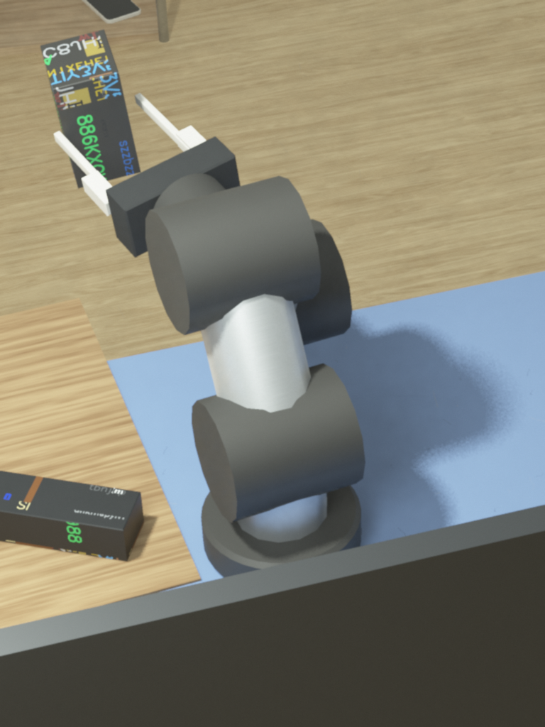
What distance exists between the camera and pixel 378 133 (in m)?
3.247

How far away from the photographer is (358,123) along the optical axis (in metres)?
3.274

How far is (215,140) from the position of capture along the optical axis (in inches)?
70.33

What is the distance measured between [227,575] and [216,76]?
190.3 centimetres

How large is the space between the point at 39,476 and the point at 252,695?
0.566 meters

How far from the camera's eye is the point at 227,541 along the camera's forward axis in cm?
161.5

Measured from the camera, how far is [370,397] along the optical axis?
1800 millimetres

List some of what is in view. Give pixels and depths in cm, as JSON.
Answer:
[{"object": "box", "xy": [91, 104], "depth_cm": 184.0}]

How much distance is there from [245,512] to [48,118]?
1872 millimetres

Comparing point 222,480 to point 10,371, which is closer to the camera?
point 222,480

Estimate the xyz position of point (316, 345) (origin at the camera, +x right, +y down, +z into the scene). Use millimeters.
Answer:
(41, -17, 1860)

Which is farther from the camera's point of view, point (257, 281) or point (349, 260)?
point (349, 260)

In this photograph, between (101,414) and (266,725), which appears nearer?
(266,725)

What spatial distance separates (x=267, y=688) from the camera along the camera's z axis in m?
1.151

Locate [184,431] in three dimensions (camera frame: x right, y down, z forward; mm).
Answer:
(-79, 60, 1774)

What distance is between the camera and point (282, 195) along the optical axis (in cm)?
154.2

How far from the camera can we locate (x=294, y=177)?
316.0 centimetres

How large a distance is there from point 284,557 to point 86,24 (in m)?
2.099
